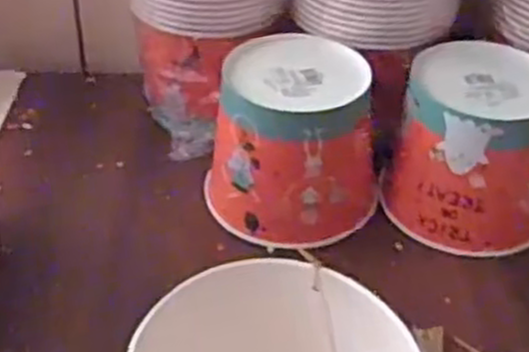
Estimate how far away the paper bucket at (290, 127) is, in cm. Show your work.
Edges: (290, 32), (290, 249)
Actual size ≈ 19.6 cm
Size in the image = 249 - 32 = 217 px
Focal length ≈ 790 px
Depth = focal length * actual size / size in the image = 790 * 19.6 / 217 = 71.4 cm
